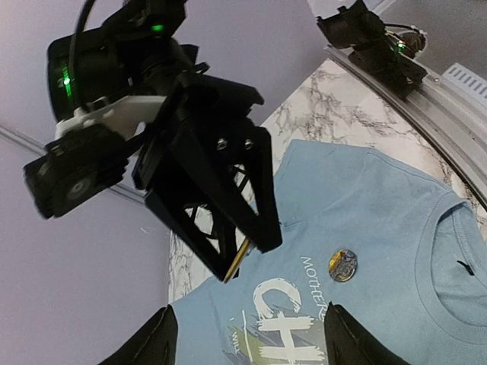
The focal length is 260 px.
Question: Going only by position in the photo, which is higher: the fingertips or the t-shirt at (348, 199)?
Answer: the t-shirt at (348, 199)

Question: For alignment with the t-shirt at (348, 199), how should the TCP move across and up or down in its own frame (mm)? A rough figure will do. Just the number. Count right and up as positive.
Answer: [143, -74]

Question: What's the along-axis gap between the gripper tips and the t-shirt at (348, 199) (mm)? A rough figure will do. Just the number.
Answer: 249

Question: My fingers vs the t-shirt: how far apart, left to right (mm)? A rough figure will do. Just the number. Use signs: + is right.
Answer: 143

